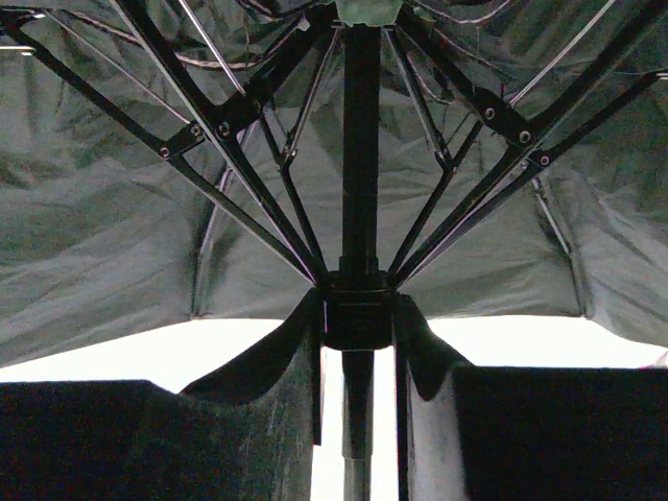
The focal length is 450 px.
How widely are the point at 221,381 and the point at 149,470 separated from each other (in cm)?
3.8

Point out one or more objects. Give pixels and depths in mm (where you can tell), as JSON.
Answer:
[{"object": "canopy", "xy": [68, 240]}, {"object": "black collar", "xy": [355, 313], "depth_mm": 137}, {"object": "thin ribs", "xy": [228, 203]}]

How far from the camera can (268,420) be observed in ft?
0.220

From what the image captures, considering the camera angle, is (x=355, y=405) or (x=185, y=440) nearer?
(x=185, y=440)

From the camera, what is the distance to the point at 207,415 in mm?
46

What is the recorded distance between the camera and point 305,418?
0.097m

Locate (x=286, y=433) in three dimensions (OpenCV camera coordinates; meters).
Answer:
(-0.008, 0.031, 0.078)

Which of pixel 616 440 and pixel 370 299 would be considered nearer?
pixel 616 440

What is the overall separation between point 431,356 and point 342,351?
5.0 cm

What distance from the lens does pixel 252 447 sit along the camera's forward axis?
60mm

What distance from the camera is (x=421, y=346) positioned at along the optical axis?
94 millimetres

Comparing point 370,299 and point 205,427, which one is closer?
point 205,427

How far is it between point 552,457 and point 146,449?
33 millimetres

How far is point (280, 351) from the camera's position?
0.313ft

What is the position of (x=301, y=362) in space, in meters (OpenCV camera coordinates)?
(-0.006, 0.023, 0.093)

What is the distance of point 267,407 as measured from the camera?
66mm

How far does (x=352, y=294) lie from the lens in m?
0.136
